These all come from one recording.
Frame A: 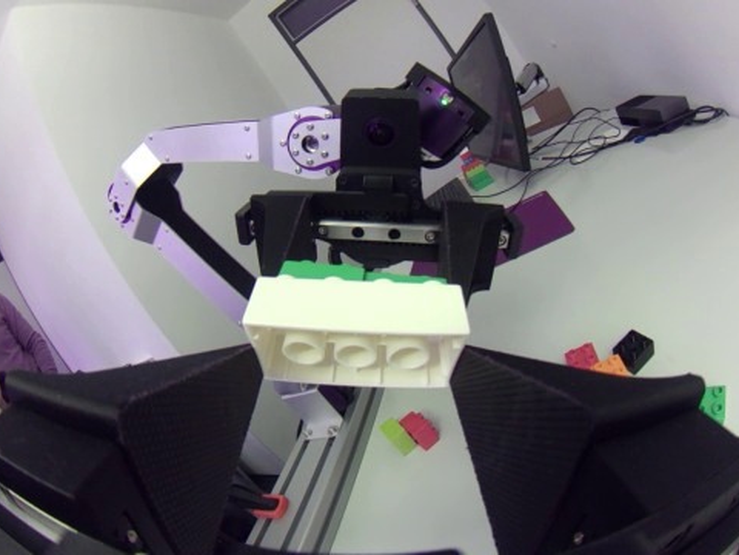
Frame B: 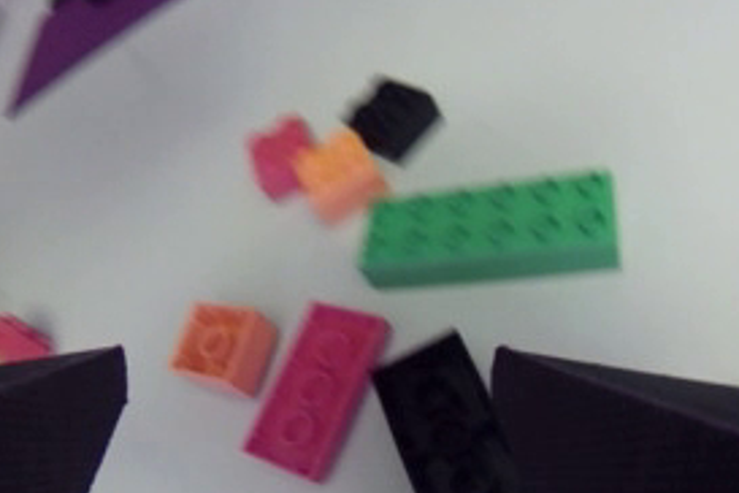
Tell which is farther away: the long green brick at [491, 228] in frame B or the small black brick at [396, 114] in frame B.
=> small black brick
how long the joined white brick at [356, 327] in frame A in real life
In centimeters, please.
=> 6.5
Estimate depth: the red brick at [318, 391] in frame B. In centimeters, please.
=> 21.0
